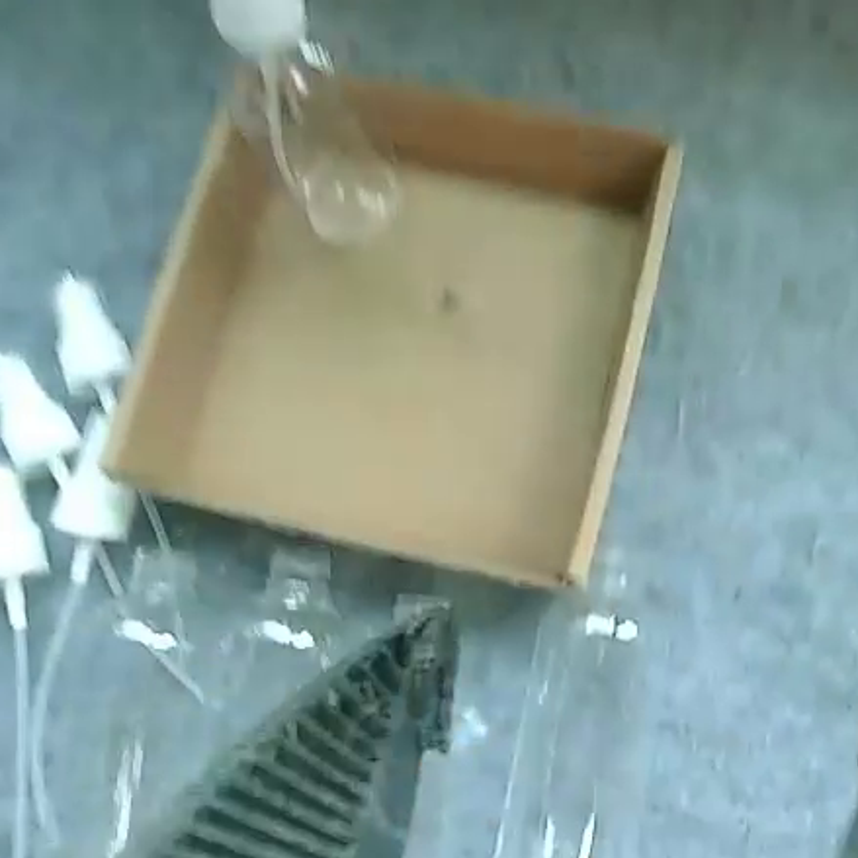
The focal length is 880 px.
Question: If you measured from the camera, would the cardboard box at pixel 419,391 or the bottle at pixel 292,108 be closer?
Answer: the bottle

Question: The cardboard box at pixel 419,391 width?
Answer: 151 mm

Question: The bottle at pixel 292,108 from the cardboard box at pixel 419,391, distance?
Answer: 100 mm

